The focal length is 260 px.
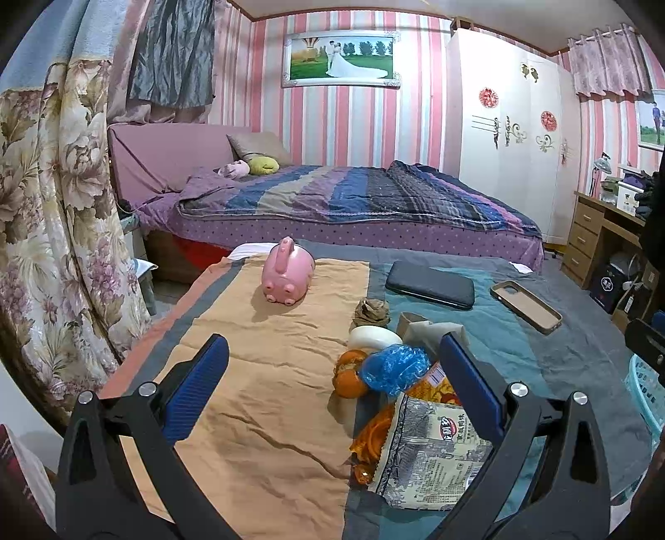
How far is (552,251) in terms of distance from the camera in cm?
204.7

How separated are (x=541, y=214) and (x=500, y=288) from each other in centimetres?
247.3

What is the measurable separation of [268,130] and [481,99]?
2.334 m

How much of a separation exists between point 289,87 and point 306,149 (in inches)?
32.07

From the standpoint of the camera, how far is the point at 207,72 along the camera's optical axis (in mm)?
1505

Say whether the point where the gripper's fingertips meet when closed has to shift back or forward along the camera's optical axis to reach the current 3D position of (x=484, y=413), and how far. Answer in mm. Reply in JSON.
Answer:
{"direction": "back", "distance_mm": 69}

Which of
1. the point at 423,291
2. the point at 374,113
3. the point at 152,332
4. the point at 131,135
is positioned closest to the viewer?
the point at 152,332

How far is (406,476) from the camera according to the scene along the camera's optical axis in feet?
0.441

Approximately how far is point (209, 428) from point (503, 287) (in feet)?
1.691

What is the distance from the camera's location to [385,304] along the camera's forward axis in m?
0.336

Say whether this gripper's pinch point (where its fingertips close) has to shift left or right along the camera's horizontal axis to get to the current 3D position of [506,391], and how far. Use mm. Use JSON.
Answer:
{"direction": "right", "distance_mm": 56}

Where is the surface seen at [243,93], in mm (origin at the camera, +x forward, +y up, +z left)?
(2419, 2019, 1052)

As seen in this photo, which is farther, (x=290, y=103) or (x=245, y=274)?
(x=290, y=103)

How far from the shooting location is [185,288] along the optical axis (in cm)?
128.0

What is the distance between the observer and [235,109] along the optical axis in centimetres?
236.6

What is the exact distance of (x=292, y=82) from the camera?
239.1 cm

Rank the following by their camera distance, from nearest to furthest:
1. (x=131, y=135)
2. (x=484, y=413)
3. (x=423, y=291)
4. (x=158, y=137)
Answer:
(x=484, y=413)
(x=423, y=291)
(x=131, y=135)
(x=158, y=137)

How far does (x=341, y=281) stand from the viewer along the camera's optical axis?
0.431 metres

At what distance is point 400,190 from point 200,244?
3.224ft

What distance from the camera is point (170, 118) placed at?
1.405 m

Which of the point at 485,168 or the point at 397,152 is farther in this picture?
the point at 397,152

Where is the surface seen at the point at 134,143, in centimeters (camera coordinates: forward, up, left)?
(110.9, 75.2, 122.8)

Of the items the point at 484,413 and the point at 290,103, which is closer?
the point at 484,413

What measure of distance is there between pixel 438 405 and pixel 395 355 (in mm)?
60

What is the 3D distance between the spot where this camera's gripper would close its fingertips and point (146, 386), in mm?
92

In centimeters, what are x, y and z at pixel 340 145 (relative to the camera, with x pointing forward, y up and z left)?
(266.3, 133.3, -8.8)

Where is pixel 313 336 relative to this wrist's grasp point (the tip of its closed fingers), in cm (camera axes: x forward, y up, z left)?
(18.5, -5.7, 2.3)
